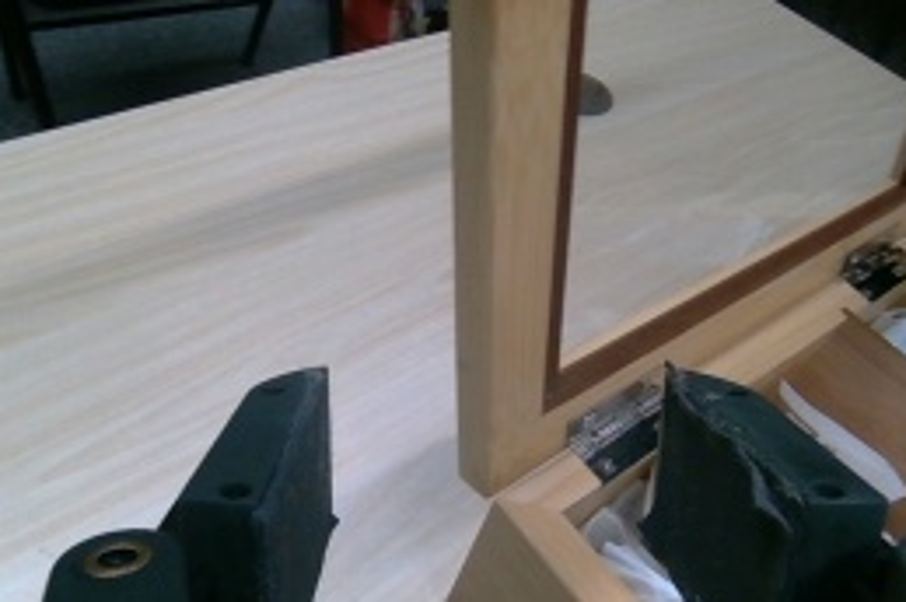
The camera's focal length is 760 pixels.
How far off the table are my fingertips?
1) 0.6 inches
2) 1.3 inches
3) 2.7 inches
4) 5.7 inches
4

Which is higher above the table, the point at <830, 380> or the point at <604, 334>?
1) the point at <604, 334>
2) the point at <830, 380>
1

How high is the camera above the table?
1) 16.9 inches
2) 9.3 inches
2

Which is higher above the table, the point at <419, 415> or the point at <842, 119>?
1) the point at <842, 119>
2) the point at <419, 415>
1

